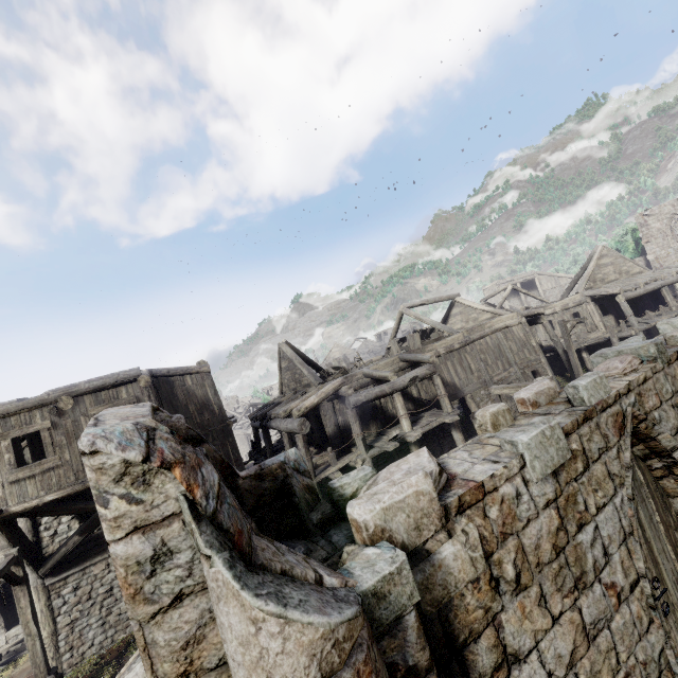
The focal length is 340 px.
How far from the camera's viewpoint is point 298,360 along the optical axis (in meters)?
18.5

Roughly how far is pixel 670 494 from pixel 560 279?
170 ft

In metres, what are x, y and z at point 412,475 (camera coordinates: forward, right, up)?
(2.58, 0.56, -1.04)

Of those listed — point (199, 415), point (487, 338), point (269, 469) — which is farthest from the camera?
point (487, 338)

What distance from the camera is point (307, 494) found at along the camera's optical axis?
9.53 ft

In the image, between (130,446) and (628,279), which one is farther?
(628,279)

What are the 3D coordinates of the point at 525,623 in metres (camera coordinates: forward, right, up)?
(2.73, 1.50, -2.29)

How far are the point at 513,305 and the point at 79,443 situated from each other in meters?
53.7

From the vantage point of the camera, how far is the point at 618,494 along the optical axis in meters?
3.63

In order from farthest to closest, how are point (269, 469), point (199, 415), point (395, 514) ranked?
point (199, 415) > point (269, 469) > point (395, 514)

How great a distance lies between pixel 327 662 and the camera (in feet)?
4.64

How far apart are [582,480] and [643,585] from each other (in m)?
1.31

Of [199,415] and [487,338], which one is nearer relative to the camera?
[199,415]

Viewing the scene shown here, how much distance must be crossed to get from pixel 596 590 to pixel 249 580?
138 inches

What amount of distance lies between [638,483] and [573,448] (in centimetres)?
187

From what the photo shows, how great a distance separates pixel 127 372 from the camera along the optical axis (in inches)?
464

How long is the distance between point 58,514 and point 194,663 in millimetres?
13197

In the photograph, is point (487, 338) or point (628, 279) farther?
point (628, 279)

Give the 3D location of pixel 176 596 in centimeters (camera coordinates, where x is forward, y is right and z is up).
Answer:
(146, -70, -111)

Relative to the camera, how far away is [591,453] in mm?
3590

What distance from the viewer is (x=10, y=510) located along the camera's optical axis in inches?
385

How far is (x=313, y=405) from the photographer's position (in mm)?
13508

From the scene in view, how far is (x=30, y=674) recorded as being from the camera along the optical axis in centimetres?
1234
